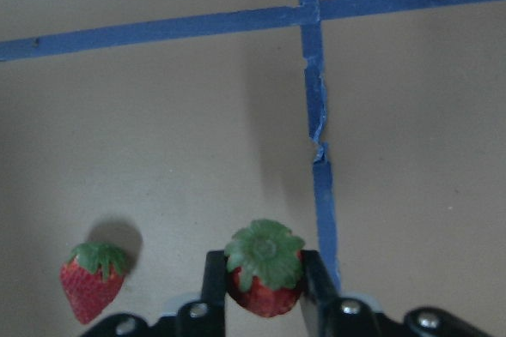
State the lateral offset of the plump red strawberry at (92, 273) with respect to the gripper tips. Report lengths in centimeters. 7.8 left
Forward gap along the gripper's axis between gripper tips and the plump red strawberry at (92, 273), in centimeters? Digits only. 2.5
